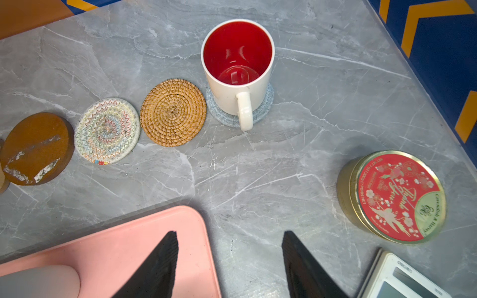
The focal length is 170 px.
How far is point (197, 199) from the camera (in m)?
0.24
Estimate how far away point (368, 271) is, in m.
0.21
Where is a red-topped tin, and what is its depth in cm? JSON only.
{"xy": [395, 198], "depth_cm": 19.1}
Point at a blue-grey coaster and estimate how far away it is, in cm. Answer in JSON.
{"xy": [263, 108], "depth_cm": 25.7}
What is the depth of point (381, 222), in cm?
18.6
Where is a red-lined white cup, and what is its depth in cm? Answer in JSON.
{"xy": [237, 67], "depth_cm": 25.5}
